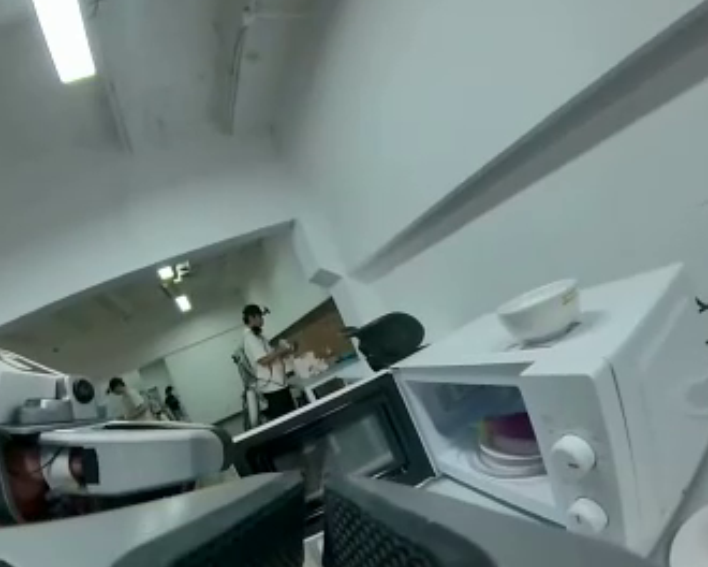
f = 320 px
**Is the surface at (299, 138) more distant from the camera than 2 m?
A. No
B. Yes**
B.

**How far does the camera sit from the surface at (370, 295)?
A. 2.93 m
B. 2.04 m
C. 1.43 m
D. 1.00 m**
A.

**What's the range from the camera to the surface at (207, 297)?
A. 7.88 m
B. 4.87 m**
B.

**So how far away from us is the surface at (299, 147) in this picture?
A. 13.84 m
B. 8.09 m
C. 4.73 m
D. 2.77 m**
D.

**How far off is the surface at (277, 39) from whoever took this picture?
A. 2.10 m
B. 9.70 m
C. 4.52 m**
A.

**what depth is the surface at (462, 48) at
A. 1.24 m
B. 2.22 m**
A.

